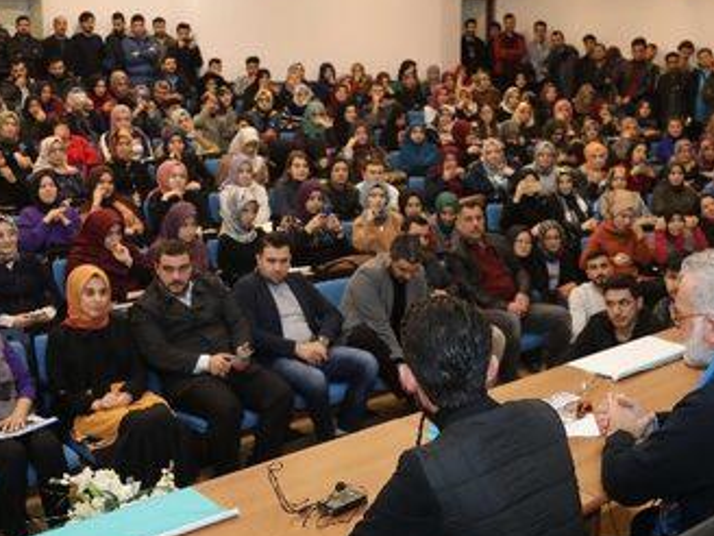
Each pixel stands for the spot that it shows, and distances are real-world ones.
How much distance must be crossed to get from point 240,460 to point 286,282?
3.57 feet

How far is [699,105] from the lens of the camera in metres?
13.9

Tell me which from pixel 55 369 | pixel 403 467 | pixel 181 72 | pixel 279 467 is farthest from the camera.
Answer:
pixel 181 72

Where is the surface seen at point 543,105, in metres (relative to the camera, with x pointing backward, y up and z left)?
(-14.69, 2.19, -2.52)

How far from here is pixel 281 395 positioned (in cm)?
503

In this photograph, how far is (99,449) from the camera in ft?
14.6

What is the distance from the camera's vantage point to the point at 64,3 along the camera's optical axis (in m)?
13.4

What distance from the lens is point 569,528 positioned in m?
2.26

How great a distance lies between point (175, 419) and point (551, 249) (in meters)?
3.57

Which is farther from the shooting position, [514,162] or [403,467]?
[514,162]

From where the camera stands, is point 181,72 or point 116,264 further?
point 181,72

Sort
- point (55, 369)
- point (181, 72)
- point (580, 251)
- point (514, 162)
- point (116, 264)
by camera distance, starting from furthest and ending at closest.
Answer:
point (181, 72)
point (514, 162)
point (580, 251)
point (116, 264)
point (55, 369)

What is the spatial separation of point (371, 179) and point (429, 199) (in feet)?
2.69

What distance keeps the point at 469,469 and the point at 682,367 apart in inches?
91.0

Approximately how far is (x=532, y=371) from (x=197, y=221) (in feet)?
8.48

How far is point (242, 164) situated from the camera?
824cm

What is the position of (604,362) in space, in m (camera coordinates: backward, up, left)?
(-4.23, -0.37, -0.97)

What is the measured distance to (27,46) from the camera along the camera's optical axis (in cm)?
1213

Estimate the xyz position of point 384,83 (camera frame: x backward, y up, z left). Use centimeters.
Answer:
(-1370, 231, -34)

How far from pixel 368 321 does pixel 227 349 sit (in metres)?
0.93

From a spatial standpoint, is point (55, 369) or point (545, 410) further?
point (55, 369)

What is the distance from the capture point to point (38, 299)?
19.0 feet

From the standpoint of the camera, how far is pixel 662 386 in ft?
13.0
